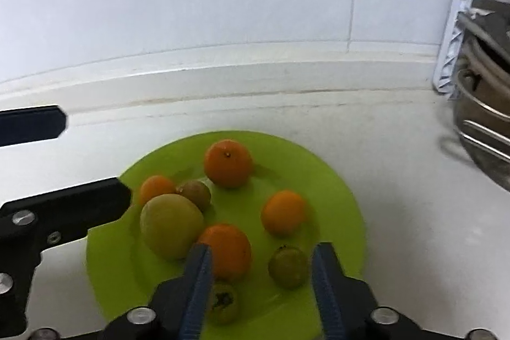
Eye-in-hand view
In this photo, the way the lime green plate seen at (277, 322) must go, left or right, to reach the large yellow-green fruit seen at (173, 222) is left.
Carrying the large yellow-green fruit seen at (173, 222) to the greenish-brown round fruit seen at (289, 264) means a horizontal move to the right in the frame.
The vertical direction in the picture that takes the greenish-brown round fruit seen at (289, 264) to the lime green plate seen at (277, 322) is down.
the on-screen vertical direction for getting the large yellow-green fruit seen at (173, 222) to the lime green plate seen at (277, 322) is down
